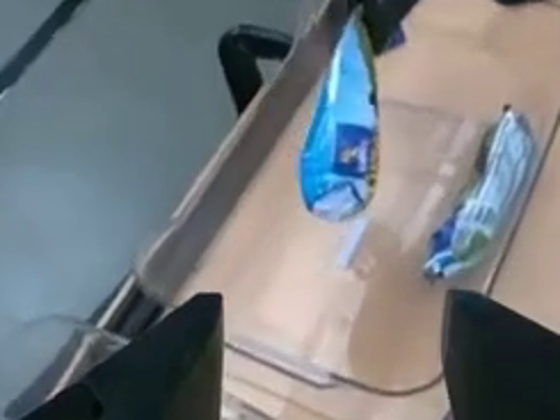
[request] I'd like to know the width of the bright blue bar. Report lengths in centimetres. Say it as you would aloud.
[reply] Three centimetres
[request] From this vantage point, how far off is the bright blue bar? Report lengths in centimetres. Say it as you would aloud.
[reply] Thirty-four centimetres
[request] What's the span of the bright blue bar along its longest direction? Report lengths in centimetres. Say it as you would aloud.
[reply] Ten centimetres
